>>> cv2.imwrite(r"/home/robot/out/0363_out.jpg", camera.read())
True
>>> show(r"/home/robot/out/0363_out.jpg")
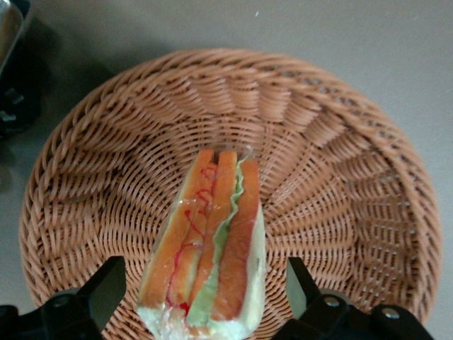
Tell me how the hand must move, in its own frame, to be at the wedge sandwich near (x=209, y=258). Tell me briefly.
3 millimeters to the right, 20 millimeters up and 35 millimeters back, relative to the hand.

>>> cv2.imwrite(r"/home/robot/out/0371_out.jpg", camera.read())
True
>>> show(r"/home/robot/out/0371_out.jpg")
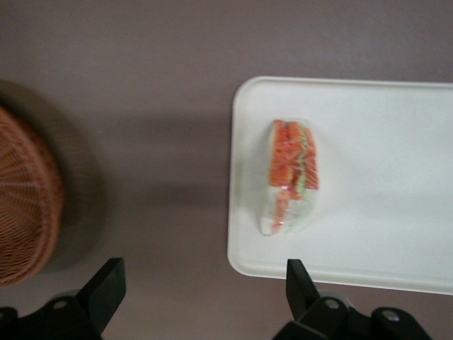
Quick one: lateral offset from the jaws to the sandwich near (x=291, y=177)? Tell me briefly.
I'd say 71 millimeters to the right.

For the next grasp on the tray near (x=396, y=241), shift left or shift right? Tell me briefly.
Right, I think.

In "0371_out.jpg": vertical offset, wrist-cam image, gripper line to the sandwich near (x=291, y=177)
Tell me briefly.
Move 33 millimeters up.

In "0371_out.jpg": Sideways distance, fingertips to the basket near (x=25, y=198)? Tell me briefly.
Looks like 273 millimeters to the left.

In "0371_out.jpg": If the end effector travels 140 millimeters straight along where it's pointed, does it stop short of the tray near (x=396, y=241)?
yep

